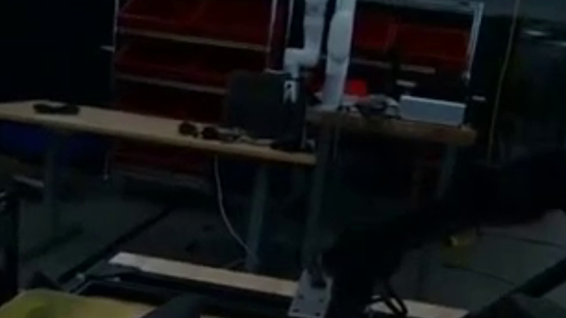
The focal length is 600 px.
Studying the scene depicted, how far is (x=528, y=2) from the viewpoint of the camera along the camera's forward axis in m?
4.618

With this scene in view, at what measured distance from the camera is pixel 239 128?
3.190 meters

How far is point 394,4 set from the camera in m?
3.876

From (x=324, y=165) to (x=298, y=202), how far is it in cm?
46.4

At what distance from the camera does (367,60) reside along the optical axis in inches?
145.66

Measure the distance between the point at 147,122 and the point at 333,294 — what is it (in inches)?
97.08

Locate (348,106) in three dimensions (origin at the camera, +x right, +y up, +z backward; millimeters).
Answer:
(295, 231, -2715)

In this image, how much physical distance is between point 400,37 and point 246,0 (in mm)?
982

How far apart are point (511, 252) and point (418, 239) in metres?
3.531

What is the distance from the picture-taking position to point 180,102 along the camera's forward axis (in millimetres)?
3840

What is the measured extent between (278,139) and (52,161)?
129.4 cm

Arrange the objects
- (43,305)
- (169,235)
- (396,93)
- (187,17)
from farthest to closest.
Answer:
(187,17) → (169,235) → (396,93) → (43,305)

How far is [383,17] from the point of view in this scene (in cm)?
378.0

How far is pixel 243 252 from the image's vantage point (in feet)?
10.651

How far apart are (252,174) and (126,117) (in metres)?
0.765

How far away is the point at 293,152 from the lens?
9.287 feet

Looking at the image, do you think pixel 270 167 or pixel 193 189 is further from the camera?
pixel 193 189

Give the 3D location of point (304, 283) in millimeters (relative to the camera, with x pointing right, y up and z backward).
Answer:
(33, -195, -919)

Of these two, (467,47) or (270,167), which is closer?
(270,167)

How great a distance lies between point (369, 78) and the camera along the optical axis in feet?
11.177

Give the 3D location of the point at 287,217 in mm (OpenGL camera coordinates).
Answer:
(26, -318, -3227)

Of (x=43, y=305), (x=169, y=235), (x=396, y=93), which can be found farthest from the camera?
(x=169, y=235)

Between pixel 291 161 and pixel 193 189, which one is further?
pixel 193 189
